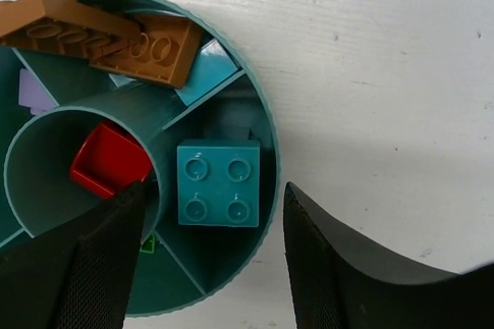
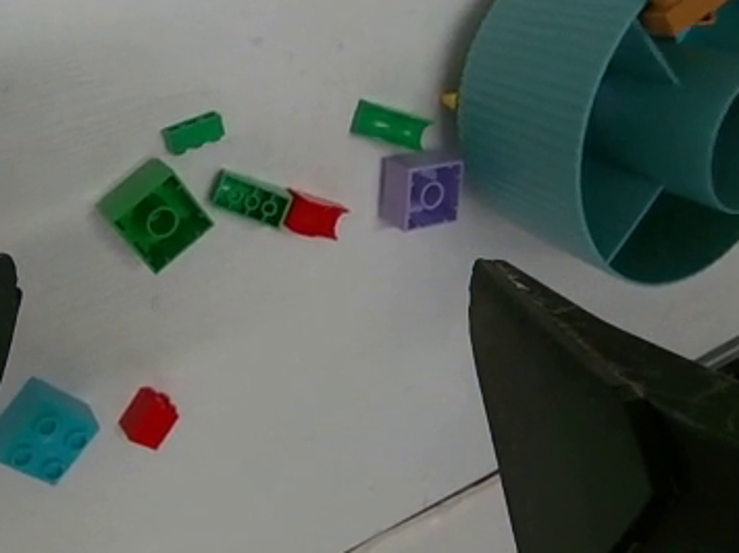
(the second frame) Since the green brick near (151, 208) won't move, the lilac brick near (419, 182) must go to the left in the image to meet it.
